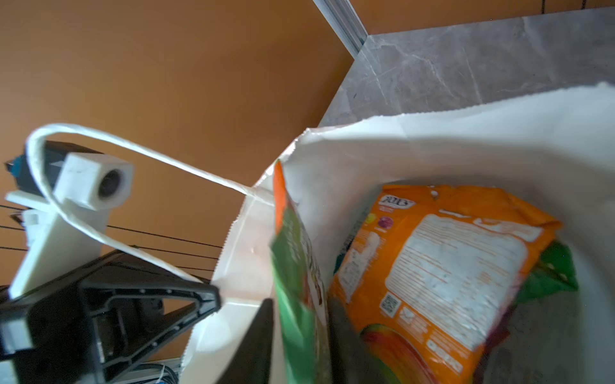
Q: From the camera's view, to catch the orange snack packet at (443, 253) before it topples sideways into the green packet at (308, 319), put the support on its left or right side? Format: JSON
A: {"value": "left"}
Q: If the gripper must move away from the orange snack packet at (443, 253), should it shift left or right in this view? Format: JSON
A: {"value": "left"}
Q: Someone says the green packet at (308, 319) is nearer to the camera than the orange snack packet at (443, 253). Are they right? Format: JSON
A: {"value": "yes"}
